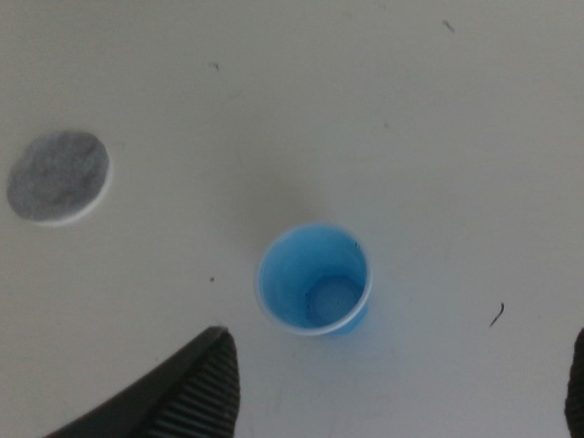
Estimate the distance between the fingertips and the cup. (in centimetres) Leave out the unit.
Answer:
29.8
